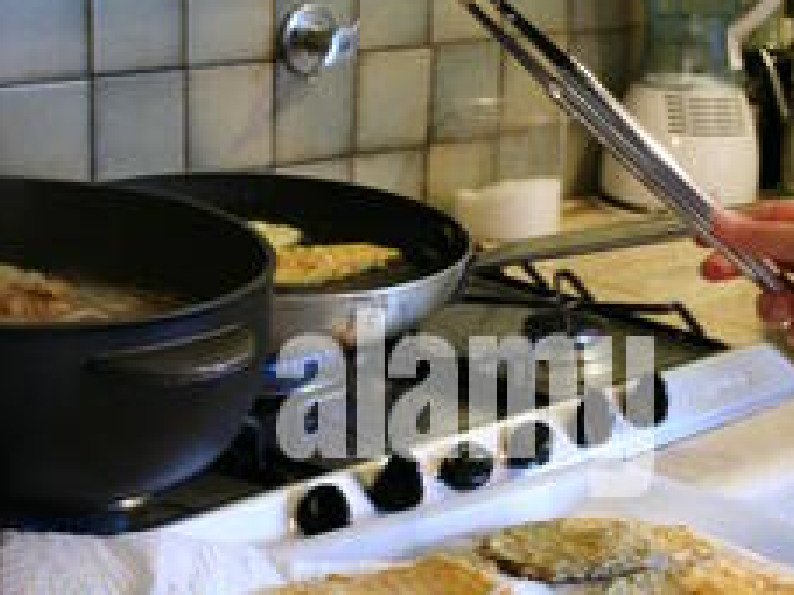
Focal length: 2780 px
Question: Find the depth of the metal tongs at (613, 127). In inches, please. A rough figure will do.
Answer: 72 inches

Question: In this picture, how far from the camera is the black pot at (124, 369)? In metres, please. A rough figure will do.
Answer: 1.71 metres

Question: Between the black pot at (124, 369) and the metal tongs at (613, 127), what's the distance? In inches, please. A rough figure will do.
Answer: 14 inches

